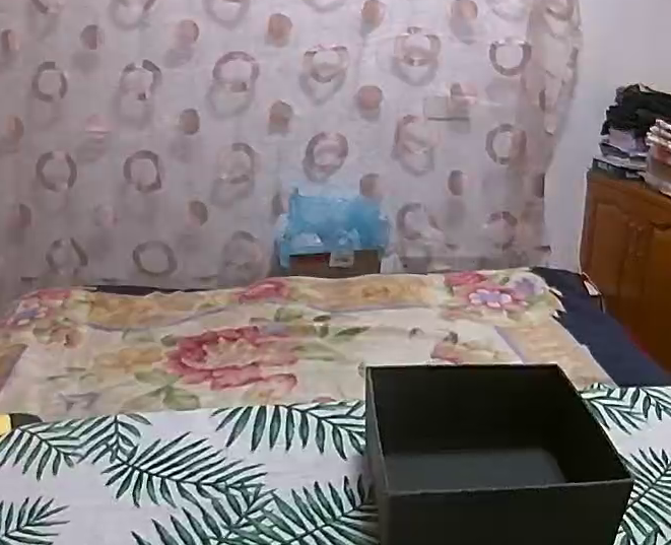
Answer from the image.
depth to the point at x=539, y=480 ... 36.1 cm
farther from camera (the point at x=545, y=494 vs the point at x=342, y=25) ... the point at x=342, y=25
the point at x=350, y=388 to the point at x=579, y=404 dist ... 75.2 cm
